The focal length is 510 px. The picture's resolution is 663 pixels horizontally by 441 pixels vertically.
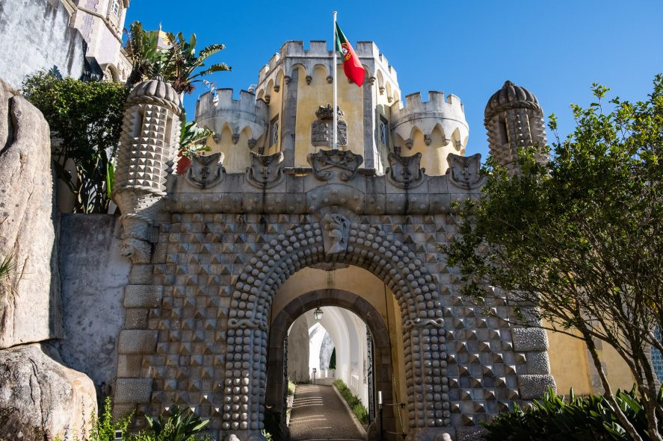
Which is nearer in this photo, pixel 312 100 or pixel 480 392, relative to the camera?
pixel 480 392

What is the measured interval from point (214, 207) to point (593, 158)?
7.09 m

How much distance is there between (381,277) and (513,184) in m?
4.40

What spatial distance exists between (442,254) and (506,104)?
4.36 metres

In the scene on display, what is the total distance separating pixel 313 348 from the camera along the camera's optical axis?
118 ft

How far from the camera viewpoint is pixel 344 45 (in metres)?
18.2

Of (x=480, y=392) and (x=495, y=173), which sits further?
(x=480, y=392)

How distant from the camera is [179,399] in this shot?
9202mm

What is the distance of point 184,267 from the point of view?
33.3 feet

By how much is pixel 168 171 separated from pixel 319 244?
3617 mm

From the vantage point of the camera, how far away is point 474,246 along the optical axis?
23.6 ft

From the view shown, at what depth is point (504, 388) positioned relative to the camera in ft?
31.7

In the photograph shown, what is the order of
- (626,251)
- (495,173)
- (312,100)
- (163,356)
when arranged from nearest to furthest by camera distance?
(626,251), (495,173), (163,356), (312,100)

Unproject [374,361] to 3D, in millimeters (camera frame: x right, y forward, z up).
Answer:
(1184, 14114, -3924)

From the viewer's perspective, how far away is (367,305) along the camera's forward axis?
14050 mm

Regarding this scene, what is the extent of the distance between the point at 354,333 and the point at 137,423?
13.7 m

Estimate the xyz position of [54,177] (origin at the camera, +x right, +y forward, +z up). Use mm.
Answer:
(-5781, 10577, 905)

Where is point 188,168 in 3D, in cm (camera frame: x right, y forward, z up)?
(-302, 1074, 111)

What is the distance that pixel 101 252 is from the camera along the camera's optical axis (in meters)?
10.2

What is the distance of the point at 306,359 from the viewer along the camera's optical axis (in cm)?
3144

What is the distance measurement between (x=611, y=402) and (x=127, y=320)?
26.7 feet

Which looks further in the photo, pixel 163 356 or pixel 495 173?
pixel 163 356

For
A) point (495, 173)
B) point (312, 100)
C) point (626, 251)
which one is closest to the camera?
point (626, 251)
